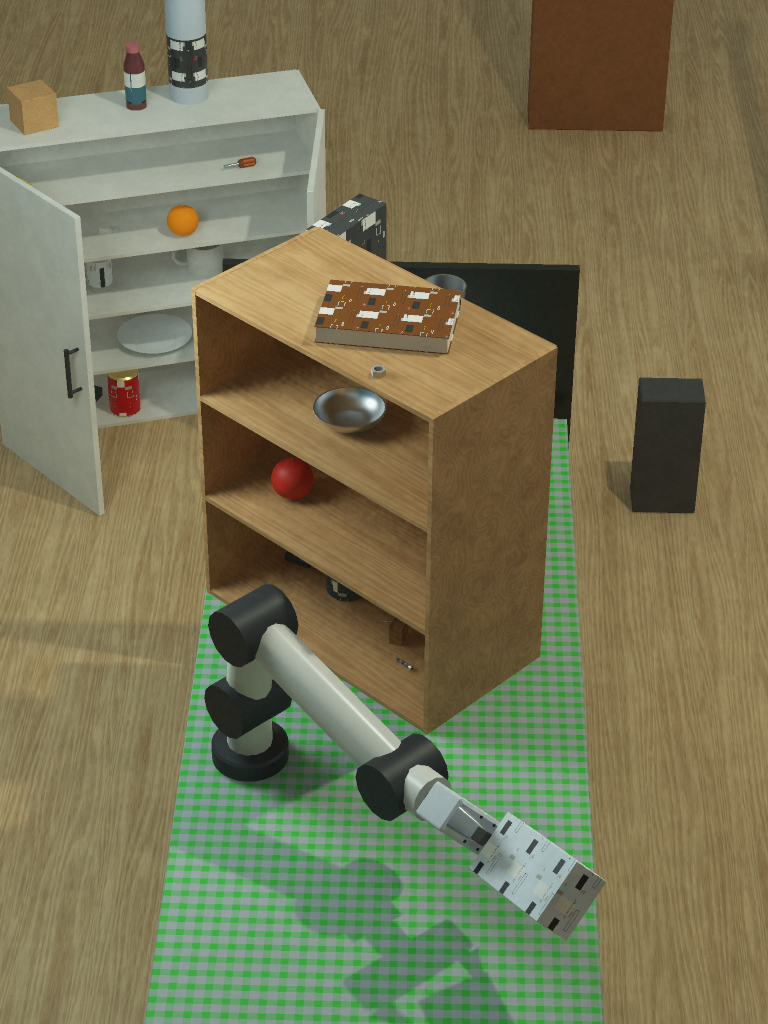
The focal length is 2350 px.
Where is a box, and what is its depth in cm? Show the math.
Location: (537, 876)
Edge pixels: (516, 905), (558, 847)
Size in pixels = √((558 − 516)² + (905 − 847)²) = 72 px
Actual size ≈ 9.5 cm
Depth = focal length × actual size / size in pixels = 2350 × 9.5 / 72 = 310.1 cm
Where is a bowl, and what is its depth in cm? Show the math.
Location: (349, 409)
Edge pixels: (313, 409), (385, 409)
Size in pixels = 385 − 313 = 72 px
Actual size ≈ 11.2 cm
Depth = focal length × actual size / size in pixels = 2350 × 11.2 / 72 = 365.6 cm
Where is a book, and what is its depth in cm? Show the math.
Location: (388, 316)
Edge pixels: (320, 310), (456, 322)
Size in pixels = √((456 − 320)² + (322 − 310)²) = 137 px
Actual size ≈ 20.4 cm
Depth = focal length × actual size / size in pixels = 2350 × 20.4 / 137 = 349.9 cm
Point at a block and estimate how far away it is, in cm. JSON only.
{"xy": [398, 632], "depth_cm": 382.7}
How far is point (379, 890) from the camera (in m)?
3.411
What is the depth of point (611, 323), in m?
5.942
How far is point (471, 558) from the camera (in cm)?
355.8
